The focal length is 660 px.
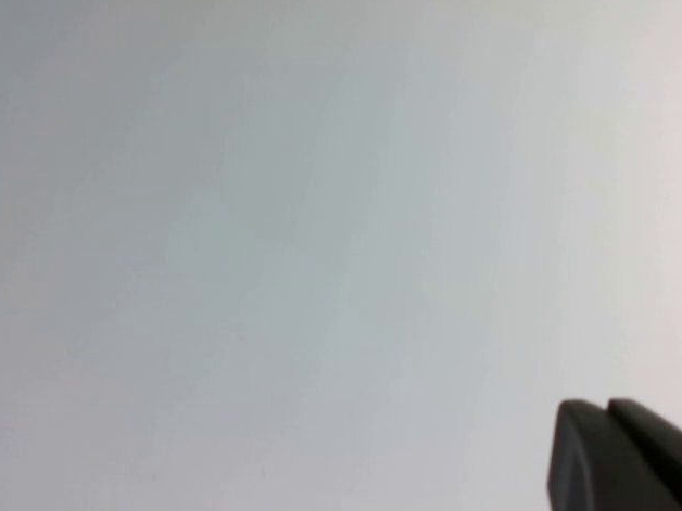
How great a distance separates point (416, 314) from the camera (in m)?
0.528

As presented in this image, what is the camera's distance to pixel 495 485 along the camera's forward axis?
21.03 inches

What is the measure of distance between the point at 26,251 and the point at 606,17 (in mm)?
484

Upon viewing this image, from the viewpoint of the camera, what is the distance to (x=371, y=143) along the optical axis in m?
0.519

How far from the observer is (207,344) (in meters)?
0.521

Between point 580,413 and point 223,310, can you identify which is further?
point 223,310

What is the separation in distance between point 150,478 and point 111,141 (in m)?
0.266

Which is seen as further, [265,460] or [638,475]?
[265,460]

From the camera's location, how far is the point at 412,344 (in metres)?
0.529

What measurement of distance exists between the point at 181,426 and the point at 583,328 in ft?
1.089

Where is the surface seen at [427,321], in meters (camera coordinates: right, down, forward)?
(0.069, 0.053, 0.528)

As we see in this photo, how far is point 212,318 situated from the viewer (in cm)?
52.1

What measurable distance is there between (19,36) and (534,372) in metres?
0.476

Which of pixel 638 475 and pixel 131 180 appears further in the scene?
pixel 131 180

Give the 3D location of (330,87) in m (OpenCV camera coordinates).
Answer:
(-0.008, -0.131, 0.515)

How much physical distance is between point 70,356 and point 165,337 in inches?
2.94

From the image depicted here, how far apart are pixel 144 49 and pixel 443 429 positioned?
377 millimetres

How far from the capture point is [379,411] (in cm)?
52.9

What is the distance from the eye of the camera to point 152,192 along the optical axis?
0.514 metres

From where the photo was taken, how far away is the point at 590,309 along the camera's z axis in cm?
53.4

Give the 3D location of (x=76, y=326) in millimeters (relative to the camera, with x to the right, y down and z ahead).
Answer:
(-206, 55, 517)
